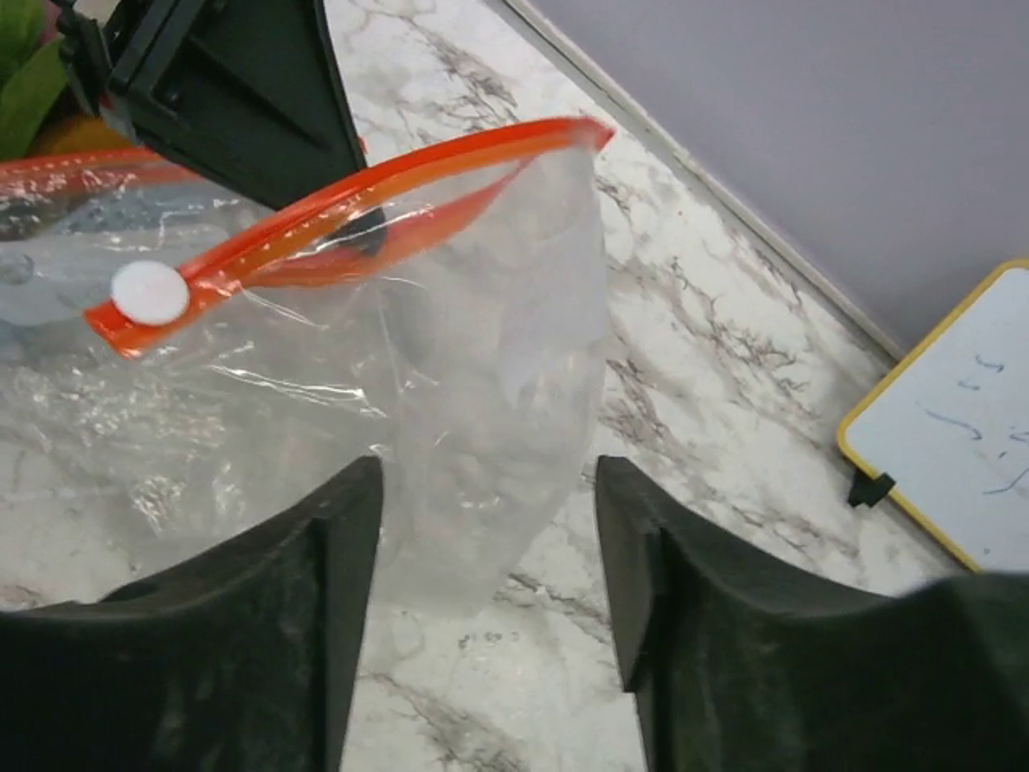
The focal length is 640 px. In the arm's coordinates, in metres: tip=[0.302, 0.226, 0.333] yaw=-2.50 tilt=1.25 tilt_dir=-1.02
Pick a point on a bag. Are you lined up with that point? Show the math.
Bag: pixel (341, 361)
Going straight down, the gripper lands at: (382, 572)
Error right in the picture ≈ -0.039 m
Error up in the picture ≈ 0.147 m
Picture right, in the arm's axes = (cos(yaw), sin(yaw)) = (cos(-2.50), sin(-2.50)) = (-0.801, -0.598)
Picture up, in the arm's axes = (-sin(yaw), cos(yaw)) = (0.598, -0.801)
Move = error right × picture right + error up × picture up = -0.039 × (-0.801, -0.598) + 0.147 × (0.598, -0.801) = (0.119, -0.094) m
Target = tip + move = (0.302, 0.226) + (0.119, -0.094) = (0.421, 0.132) m
Distance to move = √(0.119² + (-0.094)²) = 0.152 m
Lined up (within 0.02 m)? 0.152 ≥ 0.02, so no
